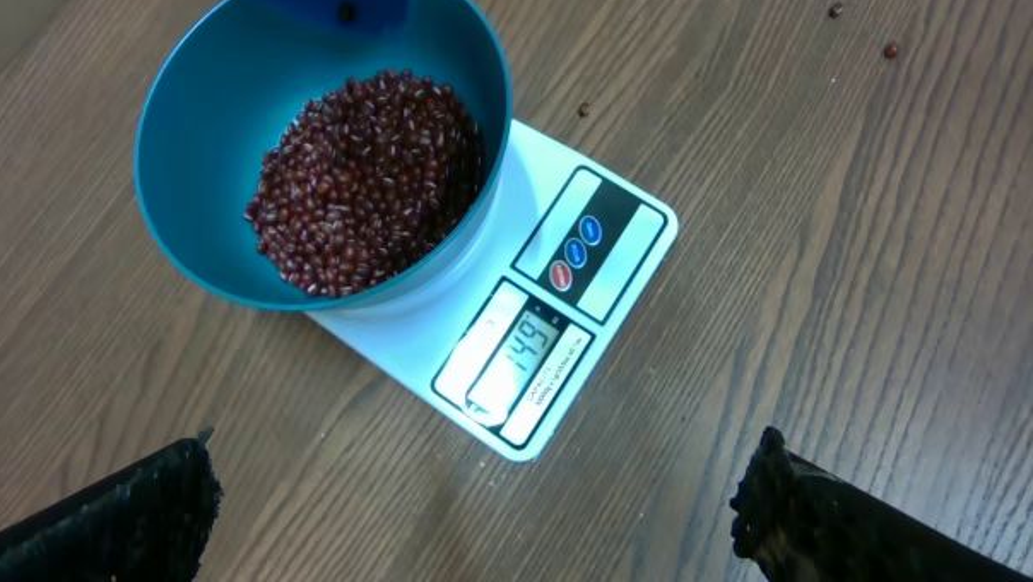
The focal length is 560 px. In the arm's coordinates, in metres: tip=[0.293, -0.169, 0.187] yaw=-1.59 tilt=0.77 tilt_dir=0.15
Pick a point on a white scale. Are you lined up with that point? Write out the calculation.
White scale: pixel (491, 339)
Going straight down, the gripper lands at: (548, 458)
Gap right in the image ~ -0.025 m
Gap up in the image ~ 0.057 m
Image right, in the arm's axes = (cos(yaw), sin(yaw)) = (cos(-1.59), sin(-1.59)) = (-0.019, -1.000)
Image up, in the arm's axes = (-sin(yaw), cos(yaw)) = (1.000, -0.019)
Move = gap right * image right + gap up * image up = -0.025 * (-0.019, -1.000) + 0.057 * (1.000, -0.019) = (0.057, 0.024) m
Target = tip + move = (0.293, -0.169) + (0.057, 0.024) = (0.350, -0.145) m
Length of the move = sqrt(0.057**2 + 0.024**2) = 0.062 m
Lined up (within 0.02 m)? 0.062 >= 0.02, so no
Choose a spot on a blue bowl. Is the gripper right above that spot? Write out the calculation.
Blue bowl: pixel (255, 62)
Going straight down, the gripper lands at: (548, 458)
Gap right in the image ~ -0.138 m
Gap up in the image ~ 0.191 m
Image right, in the arm's axes = (cos(yaw), sin(yaw)) = (cos(-1.59), sin(-1.59)) = (-0.019, -1.000)
Image up, in the arm's axes = (-sin(yaw), cos(yaw)) = (1.000, -0.019)
Move = gap right * image right + gap up * image up = -0.138 * (-0.019, -1.000) + 0.191 * (1.000, -0.019) = (0.194, 0.134) m
Target = tip + move = (0.293, -0.169) + (0.194, 0.134) = (0.487, -0.035) m
Length of the move = sqrt(0.194**2 + 0.134**2) = 0.236 m
Lined up (within 0.02 m)? 0.236 >= 0.02, so no
